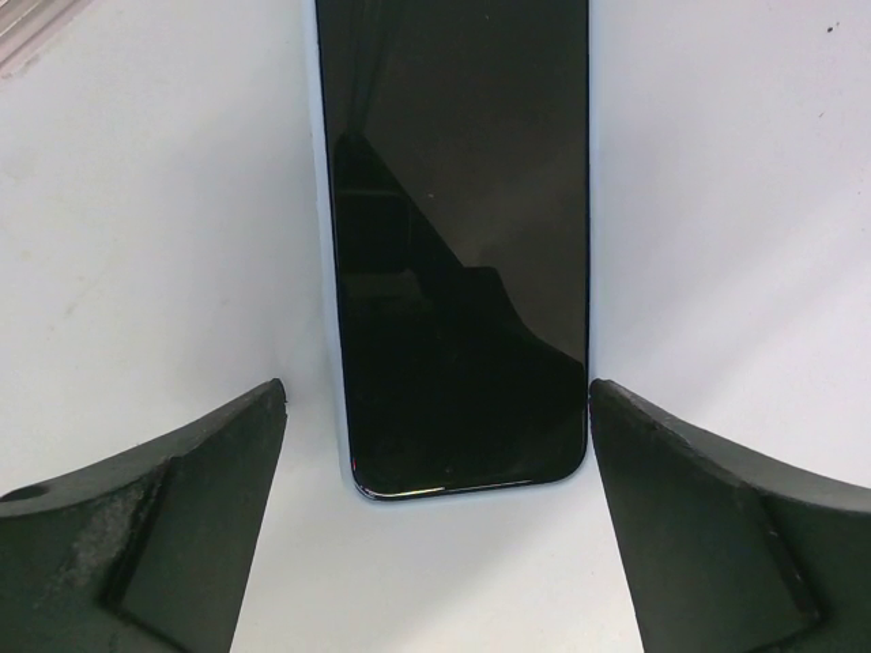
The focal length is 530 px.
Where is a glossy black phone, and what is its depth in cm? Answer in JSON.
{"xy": [455, 98], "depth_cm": 13.8}
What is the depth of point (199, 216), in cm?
13.8
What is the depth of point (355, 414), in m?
0.150
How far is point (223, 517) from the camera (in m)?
0.109
